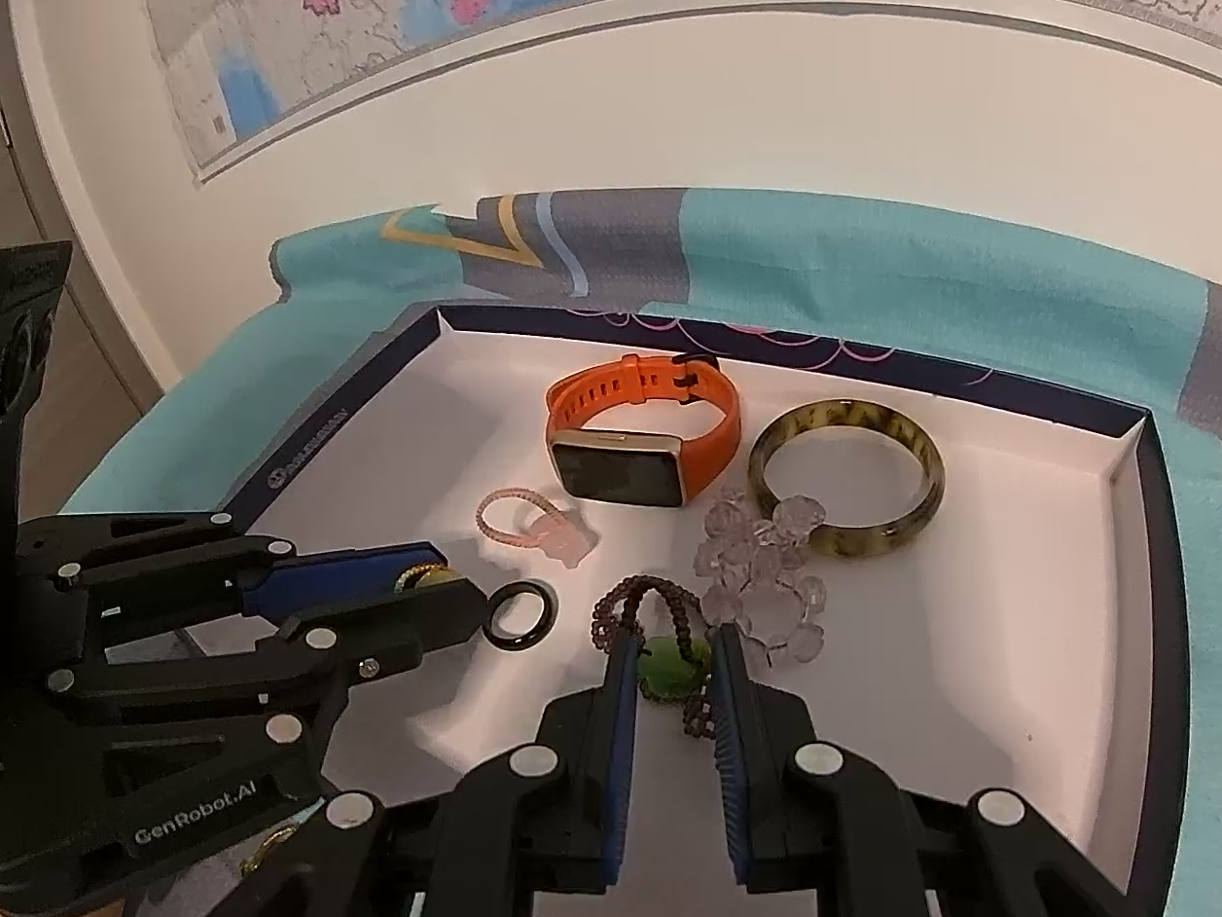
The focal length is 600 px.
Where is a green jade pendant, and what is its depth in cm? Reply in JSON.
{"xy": [668, 678], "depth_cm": 14.3}
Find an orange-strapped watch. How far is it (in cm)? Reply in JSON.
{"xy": [620, 466], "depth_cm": 18.0}
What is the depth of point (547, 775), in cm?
7.5
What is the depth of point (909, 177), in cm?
22.2
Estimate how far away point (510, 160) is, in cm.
30.7
